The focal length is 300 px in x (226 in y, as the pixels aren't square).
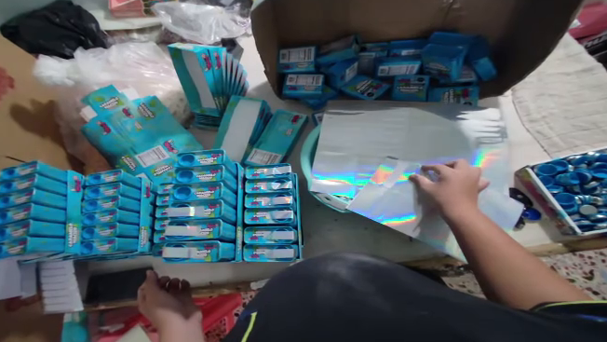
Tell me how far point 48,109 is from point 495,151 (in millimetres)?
1064

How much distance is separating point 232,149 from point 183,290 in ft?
1.373

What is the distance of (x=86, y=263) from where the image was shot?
0.704 m

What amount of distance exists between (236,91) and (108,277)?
70.4cm

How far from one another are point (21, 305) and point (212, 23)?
3.423ft

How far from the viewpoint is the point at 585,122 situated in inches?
28.27

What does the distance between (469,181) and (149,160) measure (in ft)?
2.243

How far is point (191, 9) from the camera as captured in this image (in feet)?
2.641

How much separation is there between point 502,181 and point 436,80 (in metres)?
0.351

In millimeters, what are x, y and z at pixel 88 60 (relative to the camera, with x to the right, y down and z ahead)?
(-483, -328, 611)

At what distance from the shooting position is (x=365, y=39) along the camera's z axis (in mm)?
728

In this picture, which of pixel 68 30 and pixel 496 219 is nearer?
pixel 496 219

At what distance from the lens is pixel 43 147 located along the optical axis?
0.669 m

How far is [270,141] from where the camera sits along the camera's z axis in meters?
0.729

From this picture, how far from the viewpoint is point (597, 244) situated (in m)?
0.627

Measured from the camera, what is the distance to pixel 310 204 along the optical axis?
69.8 cm

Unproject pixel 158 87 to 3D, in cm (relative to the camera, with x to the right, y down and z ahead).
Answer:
(-37.5, -28.6, 72.4)

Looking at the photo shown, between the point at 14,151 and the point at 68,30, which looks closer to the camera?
the point at 14,151

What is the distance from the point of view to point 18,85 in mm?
652

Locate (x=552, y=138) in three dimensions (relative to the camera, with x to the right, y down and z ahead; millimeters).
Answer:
(530, -92, 713)
